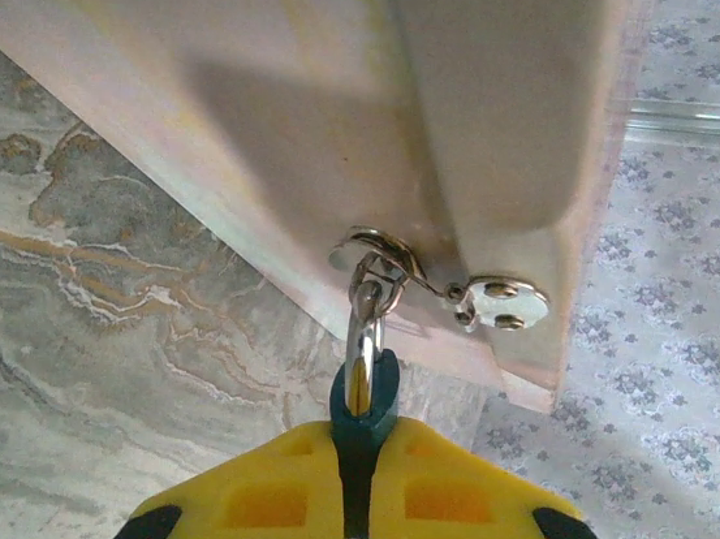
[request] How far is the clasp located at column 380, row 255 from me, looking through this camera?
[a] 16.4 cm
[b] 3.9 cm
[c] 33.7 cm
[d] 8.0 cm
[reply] [d]
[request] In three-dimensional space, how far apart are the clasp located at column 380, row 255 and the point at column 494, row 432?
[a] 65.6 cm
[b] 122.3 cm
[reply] [a]
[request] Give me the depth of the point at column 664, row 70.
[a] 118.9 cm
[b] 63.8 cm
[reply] [b]
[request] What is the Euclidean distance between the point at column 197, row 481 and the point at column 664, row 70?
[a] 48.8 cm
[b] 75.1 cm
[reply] [b]
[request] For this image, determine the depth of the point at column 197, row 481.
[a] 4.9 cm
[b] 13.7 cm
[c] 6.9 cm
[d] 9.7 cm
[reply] [c]
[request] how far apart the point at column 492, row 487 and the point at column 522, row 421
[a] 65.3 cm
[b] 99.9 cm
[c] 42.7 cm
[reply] [a]
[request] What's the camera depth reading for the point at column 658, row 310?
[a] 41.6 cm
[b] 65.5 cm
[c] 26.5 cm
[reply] [b]
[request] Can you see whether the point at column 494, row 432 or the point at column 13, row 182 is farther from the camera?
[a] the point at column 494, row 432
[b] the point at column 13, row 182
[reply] [a]
